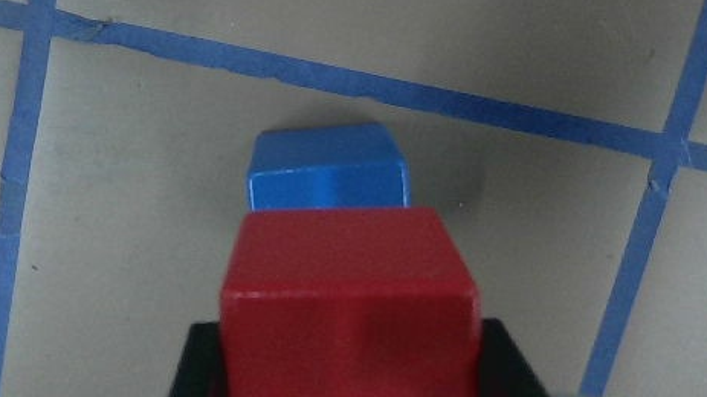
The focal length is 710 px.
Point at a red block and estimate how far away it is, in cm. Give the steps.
Location: (351, 324)
Endpoints: (222, 338), (478, 338)
Size in the image = 478 - 222 = 256 px
True size ≈ 4.9 cm
Depth = focal length * true size / size in the image = 710 * 4.9 / 256 = 13.6 cm
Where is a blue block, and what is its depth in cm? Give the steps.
Location: (327, 165)
Endpoints: (250, 168), (406, 164)
Size in the image = sqrt((406 - 250)^2 + (168 - 164)^2) = 156 px
True size ≈ 4.8 cm
Depth = focal length * true size / size in the image = 710 * 4.8 / 156 = 21.8 cm
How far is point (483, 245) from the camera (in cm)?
27.2
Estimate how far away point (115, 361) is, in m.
0.282
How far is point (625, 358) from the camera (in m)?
0.281
